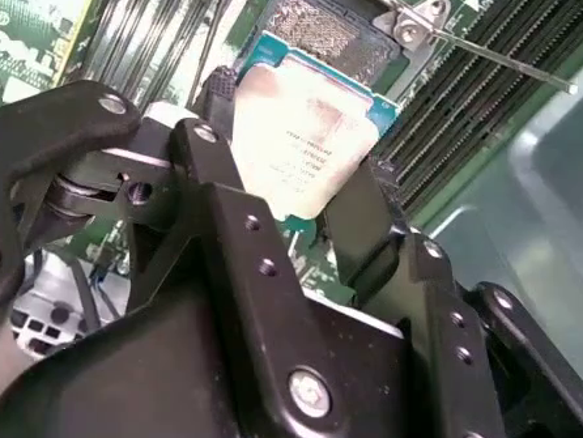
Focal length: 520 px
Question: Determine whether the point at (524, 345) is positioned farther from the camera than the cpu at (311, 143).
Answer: No

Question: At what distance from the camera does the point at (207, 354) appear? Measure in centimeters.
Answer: 6.8 centimeters

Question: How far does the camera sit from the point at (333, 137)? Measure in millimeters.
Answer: 145 millimeters

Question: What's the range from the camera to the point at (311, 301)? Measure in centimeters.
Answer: 8.9 centimeters

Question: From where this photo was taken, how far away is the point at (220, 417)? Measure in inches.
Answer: 2.4 inches

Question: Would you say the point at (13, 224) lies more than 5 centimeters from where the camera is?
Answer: Yes

